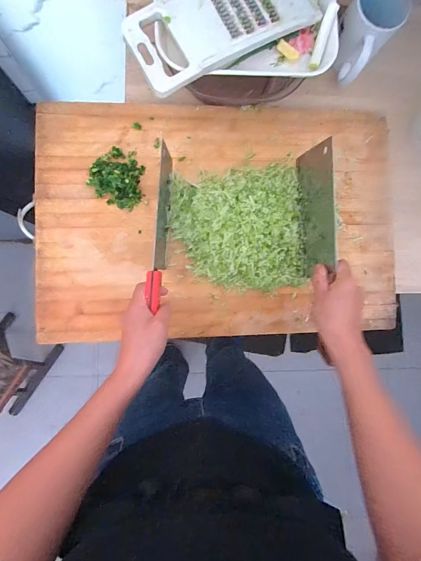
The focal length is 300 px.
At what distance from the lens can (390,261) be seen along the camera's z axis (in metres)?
0.512

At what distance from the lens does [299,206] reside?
475 millimetres

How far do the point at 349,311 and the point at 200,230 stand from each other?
0.228 metres

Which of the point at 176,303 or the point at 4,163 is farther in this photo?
the point at 4,163

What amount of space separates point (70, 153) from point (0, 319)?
949 mm

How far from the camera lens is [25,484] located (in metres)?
0.280

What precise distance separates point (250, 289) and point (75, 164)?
1.085ft

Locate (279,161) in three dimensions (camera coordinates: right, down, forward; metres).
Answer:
(0.110, -0.193, 0.484)

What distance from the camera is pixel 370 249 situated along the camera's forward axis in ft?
1.678

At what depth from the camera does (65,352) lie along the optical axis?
1187 millimetres

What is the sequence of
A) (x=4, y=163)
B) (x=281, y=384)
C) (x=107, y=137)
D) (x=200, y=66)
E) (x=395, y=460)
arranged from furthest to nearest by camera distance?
(x=281, y=384) > (x=4, y=163) > (x=107, y=137) > (x=200, y=66) > (x=395, y=460)

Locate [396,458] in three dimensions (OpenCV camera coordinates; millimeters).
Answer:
(175, 167, 307)

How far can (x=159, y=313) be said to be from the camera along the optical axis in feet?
1.254

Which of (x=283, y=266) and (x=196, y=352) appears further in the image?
(x=196, y=352)

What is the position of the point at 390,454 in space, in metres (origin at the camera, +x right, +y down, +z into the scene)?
(0.171, 0.165, 0.309)

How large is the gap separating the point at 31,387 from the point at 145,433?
99.2cm

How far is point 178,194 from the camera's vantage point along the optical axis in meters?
0.459

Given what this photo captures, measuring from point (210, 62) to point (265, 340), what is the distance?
1.055 m

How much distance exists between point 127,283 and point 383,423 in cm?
35.8

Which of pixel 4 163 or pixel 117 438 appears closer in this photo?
pixel 117 438

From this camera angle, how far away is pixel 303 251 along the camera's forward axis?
1.561 feet

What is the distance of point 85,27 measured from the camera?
2.020 ft

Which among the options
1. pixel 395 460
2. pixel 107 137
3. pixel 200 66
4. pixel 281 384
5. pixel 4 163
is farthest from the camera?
pixel 281 384
